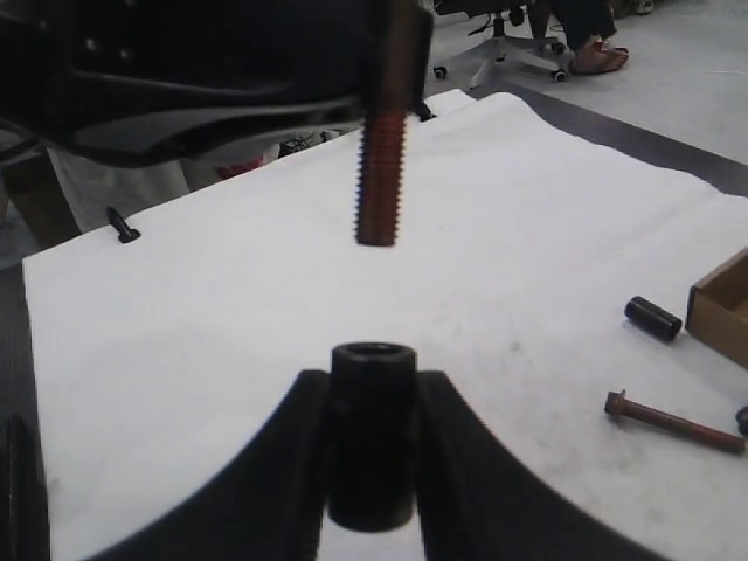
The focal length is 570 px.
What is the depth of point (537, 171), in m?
0.616
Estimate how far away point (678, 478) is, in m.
0.324
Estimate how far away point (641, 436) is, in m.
0.349
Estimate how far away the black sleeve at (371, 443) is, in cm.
10.6
